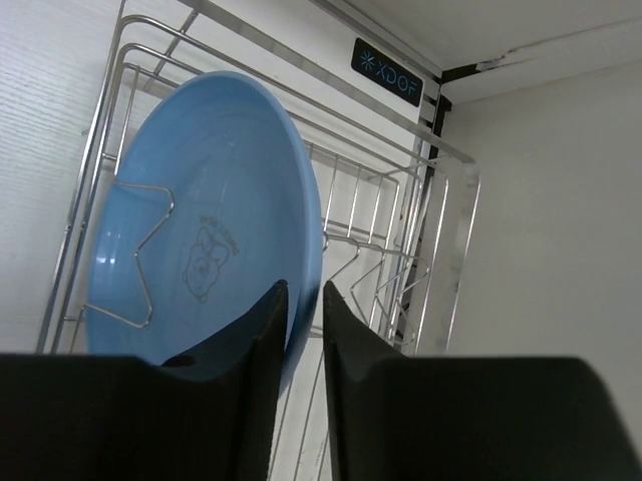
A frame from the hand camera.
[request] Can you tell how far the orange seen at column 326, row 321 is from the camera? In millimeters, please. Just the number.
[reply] Not in the image
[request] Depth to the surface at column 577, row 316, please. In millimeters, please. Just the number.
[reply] 386
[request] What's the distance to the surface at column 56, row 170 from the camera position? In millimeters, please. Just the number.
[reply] 255
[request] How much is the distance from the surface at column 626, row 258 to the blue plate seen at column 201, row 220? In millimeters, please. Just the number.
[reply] 381
